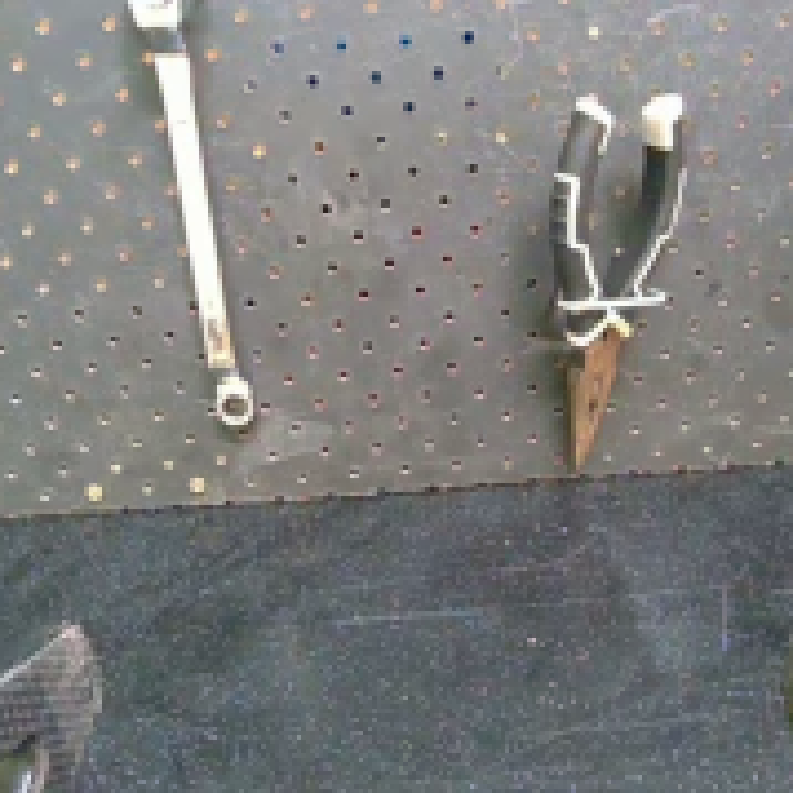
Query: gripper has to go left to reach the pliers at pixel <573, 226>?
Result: No.
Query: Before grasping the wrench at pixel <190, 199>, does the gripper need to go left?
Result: Yes.
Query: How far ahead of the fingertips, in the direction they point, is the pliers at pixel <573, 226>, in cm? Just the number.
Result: 22.2
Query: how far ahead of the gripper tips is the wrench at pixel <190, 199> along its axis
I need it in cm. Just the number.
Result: 23.6
